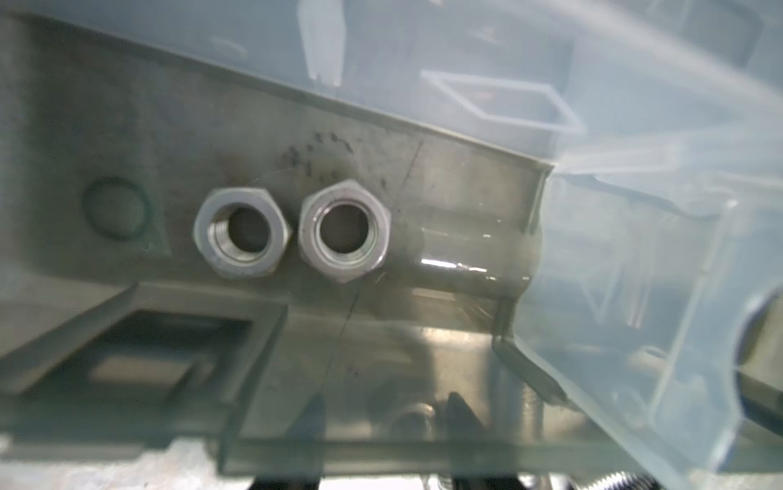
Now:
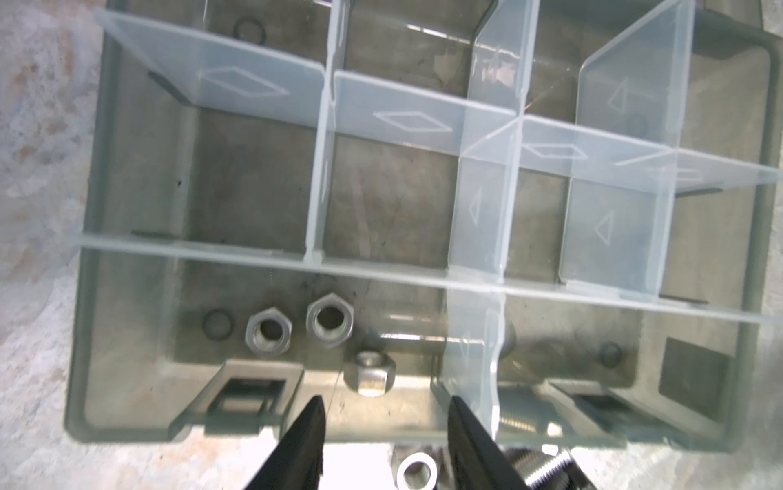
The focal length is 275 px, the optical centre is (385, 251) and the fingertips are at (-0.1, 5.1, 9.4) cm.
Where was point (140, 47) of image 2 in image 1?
out of view
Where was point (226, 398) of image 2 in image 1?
[106, 352]
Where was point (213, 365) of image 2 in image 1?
[109, 285]
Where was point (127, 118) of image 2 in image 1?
out of view
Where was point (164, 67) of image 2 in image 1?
out of view
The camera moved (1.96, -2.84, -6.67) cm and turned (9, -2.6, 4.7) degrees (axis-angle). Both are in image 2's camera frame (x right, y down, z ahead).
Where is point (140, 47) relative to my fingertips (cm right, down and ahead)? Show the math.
Match in image 1: out of view, so can't triangulate
Estimated depth ≈ 9.6 cm
Right of the camera ≈ -8.5 cm
Down from the camera ≈ -6.7 cm
Offset = (right, down, depth) - fingertips = (-8.5, -6.7, 9.6) - (-0.1, 5.1, 9.4) = (-8.4, -11.8, 0.2) cm
Is that point where the fingertips would close? no
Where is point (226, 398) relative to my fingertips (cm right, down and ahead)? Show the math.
Match in image 1: (106, 352)
Lens distortion: small
With the camera's turn undone = (106, 352) rotated by (-9, 2.6, -4.7) degrees = (121, 422)
Disparity in x = 121 - 226 = -105 px
Pixels from centre = 121 - 385 = -264 px
Depth = (focal length * move right - pixels from centre * move ahead) / disparity = (275 * 1.96 - (-264) * (-6.67)) / (-105) = (539 - 1760.88) / (-105) = -1221.88 / (-105) = 11.6 cm
Right of the camera ≈ -6.7 cm
Down from the camera ≈ 5.8 cm
Offset = (right, down, depth) - fingertips = (-6.7, 5.8, 11.6) - (-0.1, 5.1, 9.4) = (-6.6, 0.7, 2.2) cm
Is that point where the fingertips would close? no
